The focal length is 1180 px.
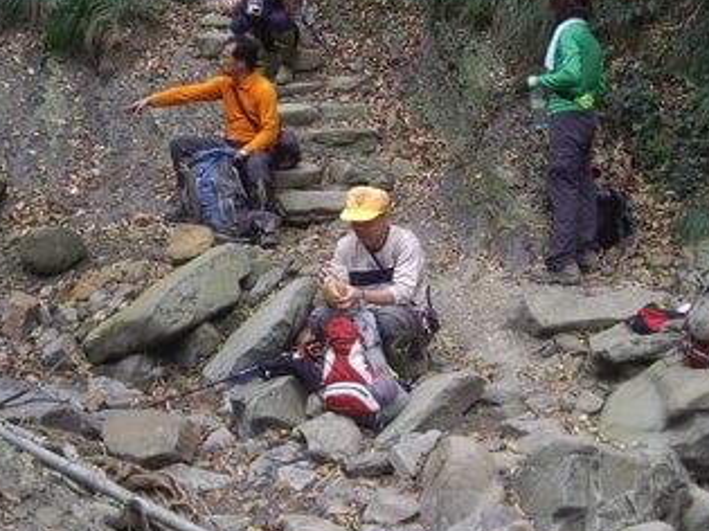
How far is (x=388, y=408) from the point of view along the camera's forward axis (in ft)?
21.3

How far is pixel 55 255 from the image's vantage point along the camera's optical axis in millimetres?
8740

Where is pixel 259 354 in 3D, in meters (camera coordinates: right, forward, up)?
(-0.55, 6.98, -0.51)

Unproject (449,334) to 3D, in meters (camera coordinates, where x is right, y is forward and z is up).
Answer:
(0.59, 7.46, -0.43)

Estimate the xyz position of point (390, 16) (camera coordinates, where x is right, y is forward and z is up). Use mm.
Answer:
(344, 11145, 2374)

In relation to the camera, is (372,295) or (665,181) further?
(665,181)

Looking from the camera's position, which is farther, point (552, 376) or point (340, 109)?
point (340, 109)

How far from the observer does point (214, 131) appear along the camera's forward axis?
10401mm

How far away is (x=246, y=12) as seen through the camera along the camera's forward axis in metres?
10.2

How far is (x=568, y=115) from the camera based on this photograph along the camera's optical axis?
299 inches

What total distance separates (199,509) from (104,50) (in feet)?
21.5

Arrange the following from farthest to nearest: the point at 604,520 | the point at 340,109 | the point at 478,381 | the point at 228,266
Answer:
the point at 340,109, the point at 228,266, the point at 478,381, the point at 604,520

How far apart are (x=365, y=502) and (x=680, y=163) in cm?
367

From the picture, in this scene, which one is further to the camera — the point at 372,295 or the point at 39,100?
the point at 39,100

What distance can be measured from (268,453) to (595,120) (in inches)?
131

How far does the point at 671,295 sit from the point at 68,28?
21.6 feet

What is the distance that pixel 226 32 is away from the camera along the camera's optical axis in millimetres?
11329

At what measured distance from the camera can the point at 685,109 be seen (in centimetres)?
823

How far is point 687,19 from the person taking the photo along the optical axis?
8.52 meters

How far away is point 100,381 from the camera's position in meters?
7.35

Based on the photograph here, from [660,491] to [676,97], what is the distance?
384 centimetres

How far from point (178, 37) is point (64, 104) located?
131cm

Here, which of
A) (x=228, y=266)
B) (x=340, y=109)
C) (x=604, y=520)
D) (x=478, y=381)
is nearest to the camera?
(x=604, y=520)
